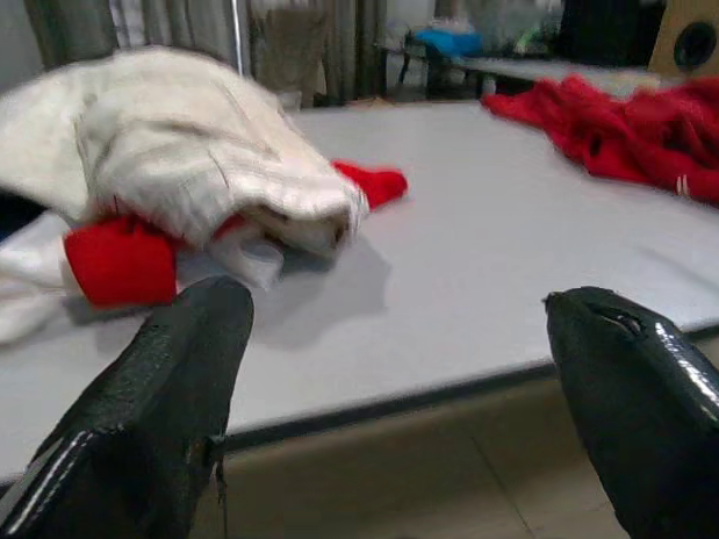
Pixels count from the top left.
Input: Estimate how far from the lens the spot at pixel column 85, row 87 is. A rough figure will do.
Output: Approximately 394 mm.
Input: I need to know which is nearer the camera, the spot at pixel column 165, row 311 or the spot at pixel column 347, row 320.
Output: The spot at pixel column 165, row 311.
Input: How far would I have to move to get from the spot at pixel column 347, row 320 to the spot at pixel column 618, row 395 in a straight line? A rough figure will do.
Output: Approximately 208 mm.
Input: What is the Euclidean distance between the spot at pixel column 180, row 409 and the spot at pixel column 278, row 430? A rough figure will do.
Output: Approximately 151 mm.
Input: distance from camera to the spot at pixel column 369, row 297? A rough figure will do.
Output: Approximately 299 mm.
